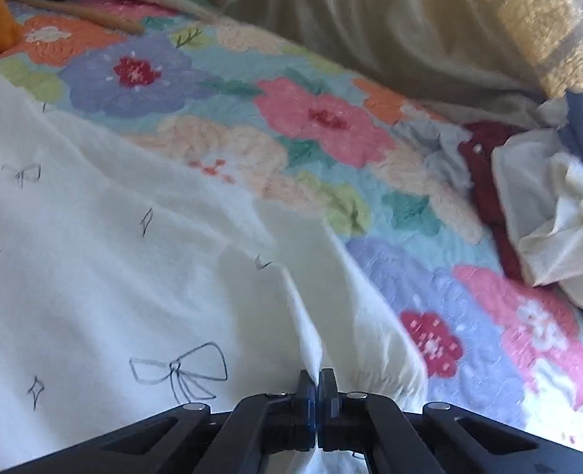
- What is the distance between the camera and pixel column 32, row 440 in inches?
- Depth: 3.7 inches.
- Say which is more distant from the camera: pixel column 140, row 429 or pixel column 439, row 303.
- Farther: pixel column 439, row 303
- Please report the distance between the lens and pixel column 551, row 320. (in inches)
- Around 10.7 inches.
